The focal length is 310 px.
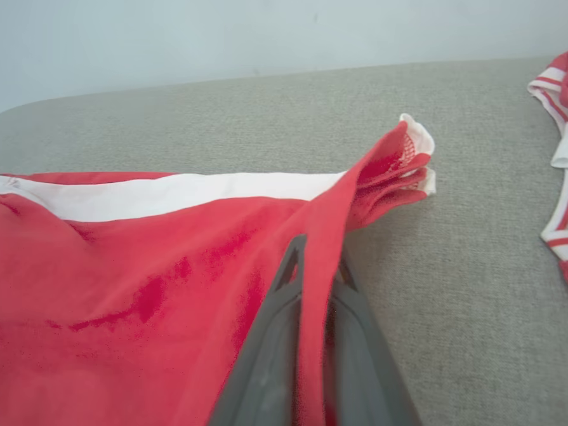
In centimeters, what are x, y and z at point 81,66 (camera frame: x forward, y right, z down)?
(64.1, -37.4, -27.2)

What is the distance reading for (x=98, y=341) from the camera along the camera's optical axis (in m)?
0.17

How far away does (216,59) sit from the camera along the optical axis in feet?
1.78

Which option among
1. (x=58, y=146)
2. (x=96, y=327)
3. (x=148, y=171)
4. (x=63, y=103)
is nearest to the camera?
(x=96, y=327)

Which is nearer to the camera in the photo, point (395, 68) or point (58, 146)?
point (395, 68)

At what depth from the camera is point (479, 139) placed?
20.2 centimetres

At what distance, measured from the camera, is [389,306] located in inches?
5.90

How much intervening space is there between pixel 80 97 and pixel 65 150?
0.16m

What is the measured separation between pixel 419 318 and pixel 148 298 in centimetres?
14.1

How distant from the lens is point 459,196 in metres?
0.18

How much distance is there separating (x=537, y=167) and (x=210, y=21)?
493 mm

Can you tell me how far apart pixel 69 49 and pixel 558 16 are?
0.77 m

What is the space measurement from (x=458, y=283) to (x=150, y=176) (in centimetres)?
23.0

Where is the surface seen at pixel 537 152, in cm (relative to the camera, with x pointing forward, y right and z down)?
(18.1, 16.3, -4.0)

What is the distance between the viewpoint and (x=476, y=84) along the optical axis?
0.25 metres

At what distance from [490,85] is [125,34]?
1.866 feet

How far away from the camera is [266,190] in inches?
8.18

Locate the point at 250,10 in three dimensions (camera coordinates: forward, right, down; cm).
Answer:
(46.6, -4.5, -28.7)

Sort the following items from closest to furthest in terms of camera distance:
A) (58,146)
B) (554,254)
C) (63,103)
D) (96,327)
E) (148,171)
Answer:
(554,254) → (96,327) → (148,171) → (58,146) → (63,103)

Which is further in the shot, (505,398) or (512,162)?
(512,162)

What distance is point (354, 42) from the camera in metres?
0.45

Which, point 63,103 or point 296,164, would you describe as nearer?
point 296,164

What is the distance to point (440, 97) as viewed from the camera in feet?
0.81
